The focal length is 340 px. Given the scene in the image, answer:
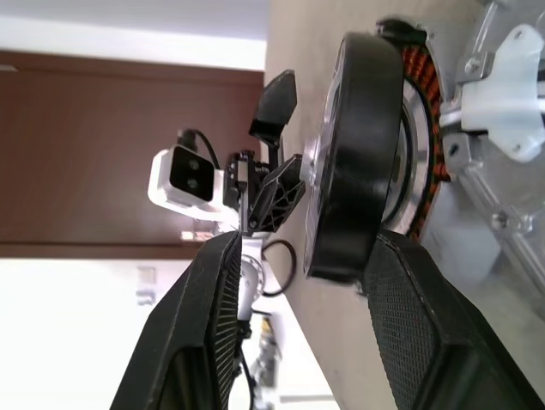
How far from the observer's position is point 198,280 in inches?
2.84

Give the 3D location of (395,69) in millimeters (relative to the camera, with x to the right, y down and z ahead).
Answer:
(33, -37, 92)

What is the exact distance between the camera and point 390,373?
7.9 cm

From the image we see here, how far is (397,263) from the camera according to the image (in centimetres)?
7.7

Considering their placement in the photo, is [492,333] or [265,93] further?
[265,93]

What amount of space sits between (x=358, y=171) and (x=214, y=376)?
0.188 feet

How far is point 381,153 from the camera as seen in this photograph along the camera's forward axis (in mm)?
87

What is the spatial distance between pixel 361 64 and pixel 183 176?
19.6 centimetres

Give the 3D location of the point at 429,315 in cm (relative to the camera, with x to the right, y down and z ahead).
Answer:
(2.9, 2.1, 6.3)

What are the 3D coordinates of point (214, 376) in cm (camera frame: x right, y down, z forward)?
(-1.1, 3.2, 6.3)

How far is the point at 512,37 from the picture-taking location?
0.286ft

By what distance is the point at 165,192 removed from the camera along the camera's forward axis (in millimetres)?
256

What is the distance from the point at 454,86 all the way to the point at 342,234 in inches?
2.40

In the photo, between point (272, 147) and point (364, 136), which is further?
point (272, 147)

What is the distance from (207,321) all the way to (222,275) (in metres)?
0.014

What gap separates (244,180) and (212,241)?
0.199 metres

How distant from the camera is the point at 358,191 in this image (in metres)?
0.087

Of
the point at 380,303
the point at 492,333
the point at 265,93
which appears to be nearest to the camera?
the point at 492,333

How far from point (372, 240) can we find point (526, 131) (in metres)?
0.046

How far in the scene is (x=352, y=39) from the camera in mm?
101

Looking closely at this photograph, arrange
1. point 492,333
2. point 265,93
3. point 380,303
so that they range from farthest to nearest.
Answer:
point 265,93, point 380,303, point 492,333

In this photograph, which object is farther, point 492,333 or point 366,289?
point 366,289

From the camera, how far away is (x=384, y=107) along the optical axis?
0.089m
